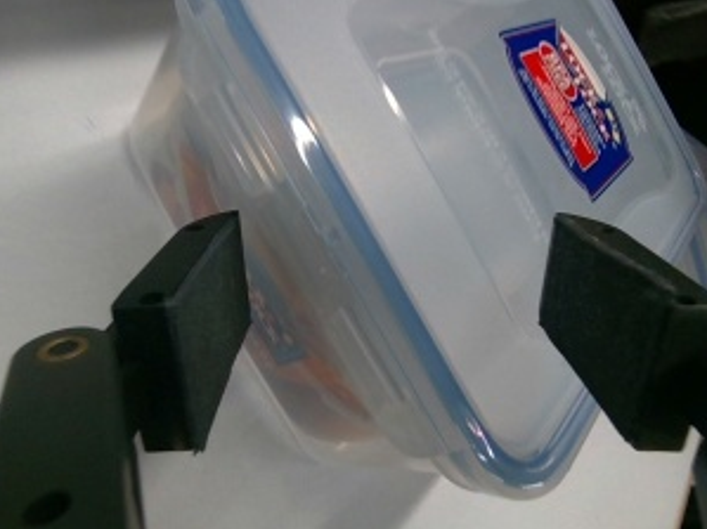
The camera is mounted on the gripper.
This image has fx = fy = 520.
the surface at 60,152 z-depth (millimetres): 127
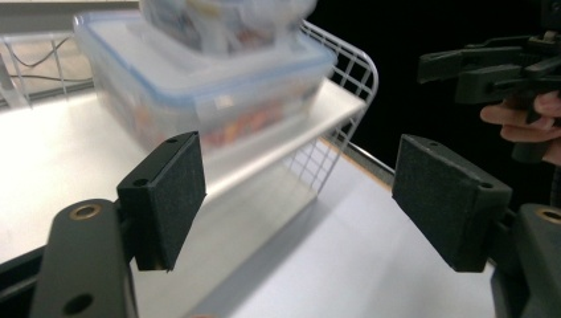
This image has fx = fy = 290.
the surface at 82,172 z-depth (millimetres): 191
